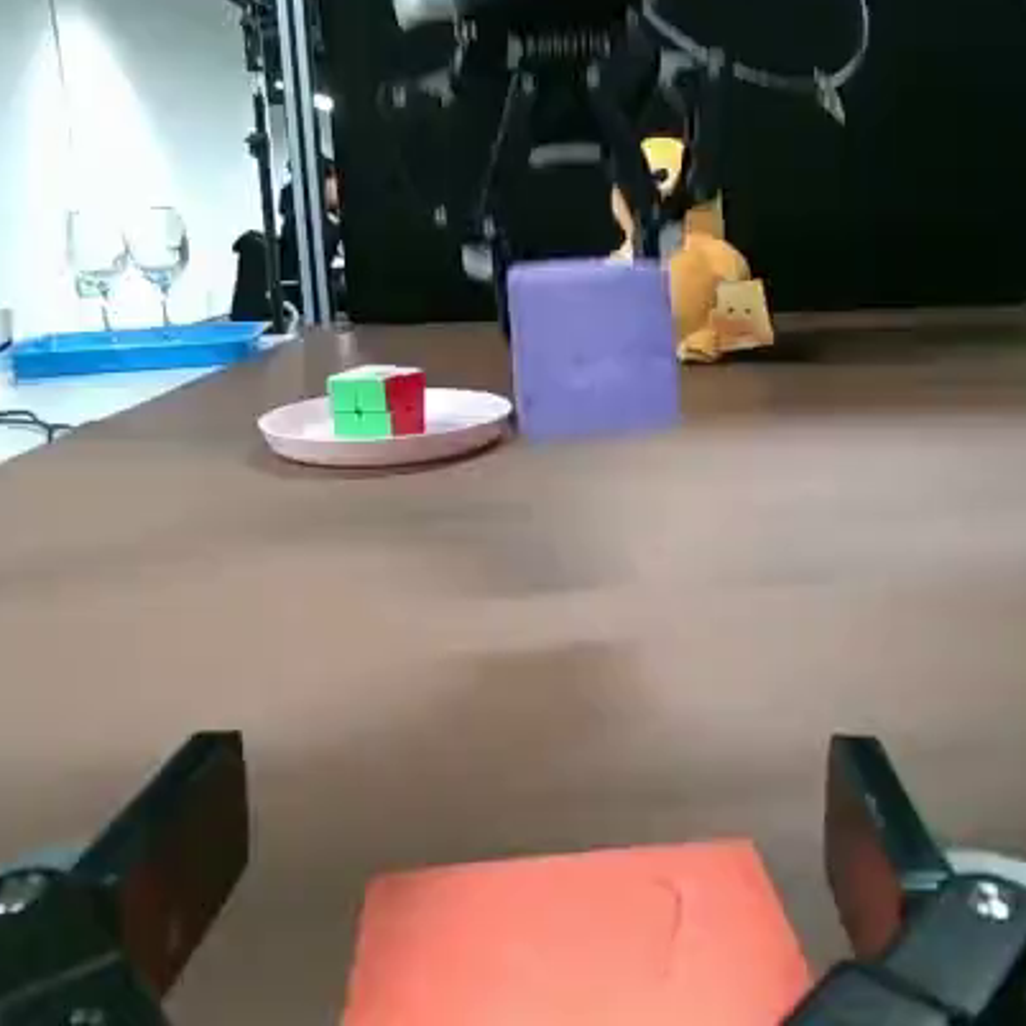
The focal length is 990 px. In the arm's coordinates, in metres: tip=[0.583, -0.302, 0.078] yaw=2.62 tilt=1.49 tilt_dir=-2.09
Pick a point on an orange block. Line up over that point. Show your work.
Orange block: pixel (636, 935)
Going straight down, the gripper lands at: (548, 847)
Gap right in the image ≈ 0.013 m
Gap up in the image ≈ -0.020 m
Image right, in the arm's axes = (cos(yaw), sin(yaw)) = (cos(2.62), sin(2.62)) = (-0.867, 0.498)
Image up, in the arm's axes = (-sin(yaw), cos(yaw)) = (-0.498, -0.867)
Move = gap right * image right + gap up * image up = 0.013 * (-0.867, 0.498) + (-0.020) * (-0.498, -0.867) = (-0.001, 0.024) m
Target = tip + move = (0.583, -0.302) + (-0.001, 0.024) = (0.582, -0.278) m
Length of the move = sqrt((-0.001)^2 + 0.024^2) = 0.024 m
Lined up already (within 0.02 m)? 0.024 >= 0.02, so no
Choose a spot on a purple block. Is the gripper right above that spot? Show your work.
Purple block: pixel (593, 330)
Going straight down, the gripper lands at: (548, 847)
Gap right in the image ≈ 0.007 m
Gap up in the image ≈ 0.201 m
Image right, in the arm's axes = (cos(yaw), sin(yaw)) = (cos(2.62), sin(2.62)) = (-0.867, 0.498)
Image up, in the arm's axes = (-sin(yaw), cos(yaw)) = (-0.498, -0.867)
Move = gap right * image right + gap up * image up = 0.007 * (-0.867, 0.498) + 0.201 * (-0.498, -0.867) = (-0.106, -0.171) m
Target = tip + move = (0.583, -0.302) + (-0.106, -0.171) = (0.477, -0.473) m
Length of the move = sqrt((-0.106)^2 + (-0.171)^2) = 0.201 m
Lined up (within 0.02 m)? 0.201 >= 0.02, so no
